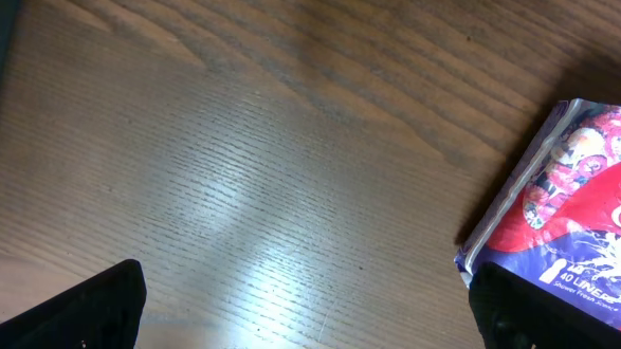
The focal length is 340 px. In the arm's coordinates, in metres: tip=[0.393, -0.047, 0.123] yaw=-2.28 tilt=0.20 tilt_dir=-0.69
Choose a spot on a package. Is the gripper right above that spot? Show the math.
Package: at (558, 232)
Where the gripper would land: (304, 158)
Offset right in the image: about 0.133 m
Offset up in the image: about -0.023 m
Image right, in the arm's axes = (cos(yaw), sin(yaw)) = (cos(-2.28), sin(-2.28)) = (-0.651, -0.759)
Image up, in the arm's axes = (-sin(yaw), cos(yaw)) = (0.759, -0.651)
Move = offset right * image right + offset up * image up = 0.133 * (-0.651, -0.759) + (-0.023) * (0.759, -0.651) = (-0.104, -0.086) m
Target = tip + move = (0.393, -0.047) + (-0.104, -0.086) = (0.289, -0.133) m
Distance to move = sqrt((-0.104)^2 + (-0.086)^2) = 0.135 m
Lined up (within 0.02 m)? 0.135 >= 0.02, so no
